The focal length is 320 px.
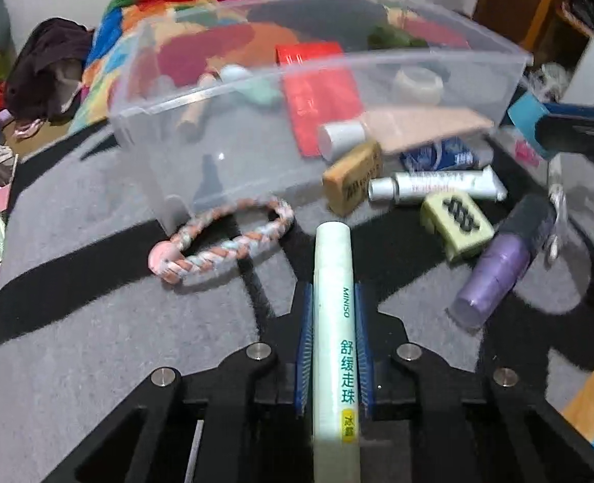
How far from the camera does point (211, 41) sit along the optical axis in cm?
21.6

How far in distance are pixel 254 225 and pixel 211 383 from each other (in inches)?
3.85

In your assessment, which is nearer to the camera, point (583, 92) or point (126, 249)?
point (126, 249)

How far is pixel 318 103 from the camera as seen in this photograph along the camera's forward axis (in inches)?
5.18

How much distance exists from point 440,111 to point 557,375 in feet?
0.537

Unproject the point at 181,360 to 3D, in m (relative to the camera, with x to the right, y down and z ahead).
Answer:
(-0.050, 0.051, 0.121)

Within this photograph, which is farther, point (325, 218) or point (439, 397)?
point (325, 218)

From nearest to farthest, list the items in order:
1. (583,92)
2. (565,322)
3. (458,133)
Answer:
(565,322), (458,133), (583,92)

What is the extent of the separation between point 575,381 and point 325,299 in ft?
0.438

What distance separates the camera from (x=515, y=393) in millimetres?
55

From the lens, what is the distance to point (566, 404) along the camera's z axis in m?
0.092

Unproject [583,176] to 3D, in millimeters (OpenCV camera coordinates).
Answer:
(241, -49, 180)

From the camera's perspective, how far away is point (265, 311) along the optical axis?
134 millimetres

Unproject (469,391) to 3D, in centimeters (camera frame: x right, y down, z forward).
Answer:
(4.1, 3.8, 6.2)

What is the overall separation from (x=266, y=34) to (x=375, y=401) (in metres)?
0.273

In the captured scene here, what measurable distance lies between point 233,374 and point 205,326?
61 millimetres

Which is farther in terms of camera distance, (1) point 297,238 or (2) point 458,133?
(2) point 458,133

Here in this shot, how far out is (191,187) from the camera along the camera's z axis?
14.4 centimetres

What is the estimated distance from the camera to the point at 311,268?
0.476ft

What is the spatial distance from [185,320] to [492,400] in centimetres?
12.0

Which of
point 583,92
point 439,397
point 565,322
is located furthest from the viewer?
point 583,92

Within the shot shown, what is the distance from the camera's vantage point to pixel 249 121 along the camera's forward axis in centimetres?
12.6

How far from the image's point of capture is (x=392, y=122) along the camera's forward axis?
0.521 feet
